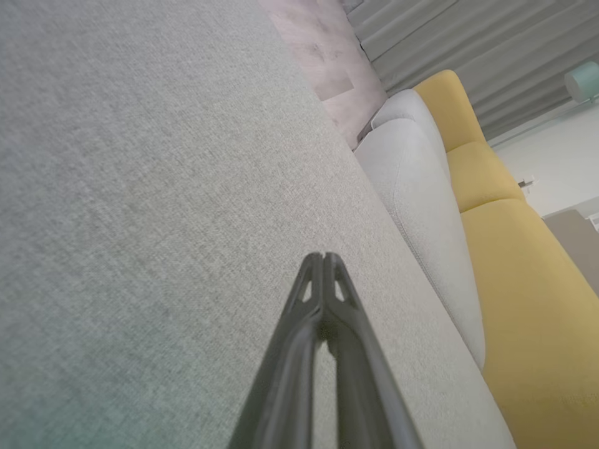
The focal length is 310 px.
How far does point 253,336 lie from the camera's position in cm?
14.6

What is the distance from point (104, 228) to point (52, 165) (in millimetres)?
27

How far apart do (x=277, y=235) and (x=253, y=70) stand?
147 millimetres

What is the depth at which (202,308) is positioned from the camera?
5.22 inches

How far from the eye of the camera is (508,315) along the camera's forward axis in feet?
2.902

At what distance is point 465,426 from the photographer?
0.977 ft

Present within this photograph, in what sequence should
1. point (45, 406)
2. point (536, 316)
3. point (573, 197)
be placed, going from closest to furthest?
point (45, 406), point (536, 316), point (573, 197)

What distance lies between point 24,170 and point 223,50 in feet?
0.553

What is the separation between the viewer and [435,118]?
253.5 cm

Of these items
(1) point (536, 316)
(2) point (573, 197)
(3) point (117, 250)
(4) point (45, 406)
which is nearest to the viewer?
(4) point (45, 406)

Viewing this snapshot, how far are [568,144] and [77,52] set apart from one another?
9.886 feet

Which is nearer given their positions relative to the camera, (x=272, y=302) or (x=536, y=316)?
(x=272, y=302)

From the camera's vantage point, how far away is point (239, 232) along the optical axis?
6.48 inches

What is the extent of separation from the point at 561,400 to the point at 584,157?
203.0 centimetres

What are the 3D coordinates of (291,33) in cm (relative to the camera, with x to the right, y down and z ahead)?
(-4.0, -94.7, 155.0)

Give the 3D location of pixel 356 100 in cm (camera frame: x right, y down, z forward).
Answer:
(39.2, -85.2, 210.4)

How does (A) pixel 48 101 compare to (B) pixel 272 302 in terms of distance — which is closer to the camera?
(A) pixel 48 101

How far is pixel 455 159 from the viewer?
2307mm

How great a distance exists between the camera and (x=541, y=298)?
2.867ft

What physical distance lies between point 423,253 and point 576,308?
1.901 feet

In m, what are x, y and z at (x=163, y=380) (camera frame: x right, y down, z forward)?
(-0.050, 0.057, 0.112)

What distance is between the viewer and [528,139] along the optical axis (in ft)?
8.779

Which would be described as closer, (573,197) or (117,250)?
(117,250)
